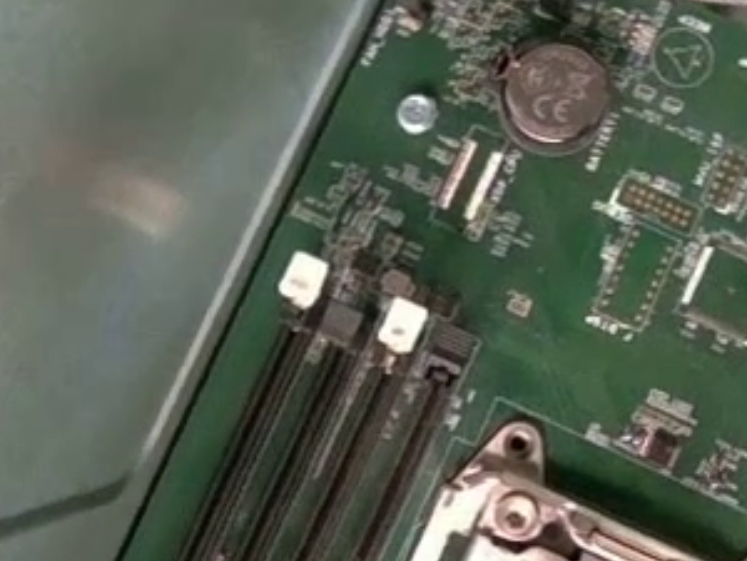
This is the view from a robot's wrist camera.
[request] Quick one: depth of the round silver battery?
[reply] 19.5 cm
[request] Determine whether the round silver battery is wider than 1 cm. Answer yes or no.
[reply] yes
